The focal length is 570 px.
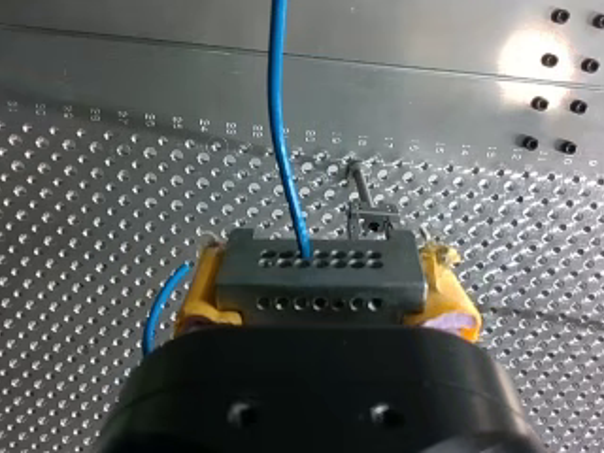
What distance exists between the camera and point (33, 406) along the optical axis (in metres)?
0.542

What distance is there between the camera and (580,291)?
0.489 metres

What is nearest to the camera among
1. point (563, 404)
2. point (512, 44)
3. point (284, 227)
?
point (512, 44)

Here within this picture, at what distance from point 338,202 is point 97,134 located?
0.650 ft

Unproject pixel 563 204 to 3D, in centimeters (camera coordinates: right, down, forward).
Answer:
(21.6, -1.8, 46.3)

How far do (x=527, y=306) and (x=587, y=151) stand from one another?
0.142m

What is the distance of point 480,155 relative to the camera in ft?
1.482

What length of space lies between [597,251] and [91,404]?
0.476 metres

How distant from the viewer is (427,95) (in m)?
0.438

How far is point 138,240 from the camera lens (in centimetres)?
48.4

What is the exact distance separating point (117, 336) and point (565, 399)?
0.419 m

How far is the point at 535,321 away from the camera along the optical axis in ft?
1.642

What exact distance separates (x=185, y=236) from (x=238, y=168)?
0.075 m

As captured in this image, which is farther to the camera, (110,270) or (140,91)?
(110,270)

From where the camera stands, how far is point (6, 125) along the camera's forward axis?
454mm

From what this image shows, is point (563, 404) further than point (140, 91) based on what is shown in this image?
Yes

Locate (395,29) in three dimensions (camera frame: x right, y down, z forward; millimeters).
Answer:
(69, -146, 423)

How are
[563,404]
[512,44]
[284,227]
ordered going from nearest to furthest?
[512,44] < [284,227] < [563,404]

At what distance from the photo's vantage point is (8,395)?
538 mm

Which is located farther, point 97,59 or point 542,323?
point 542,323

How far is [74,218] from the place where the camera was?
47.8 centimetres

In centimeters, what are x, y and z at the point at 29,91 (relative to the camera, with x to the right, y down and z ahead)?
(-20.7, -10.2, 44.5)

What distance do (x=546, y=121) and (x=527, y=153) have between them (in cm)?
2.8
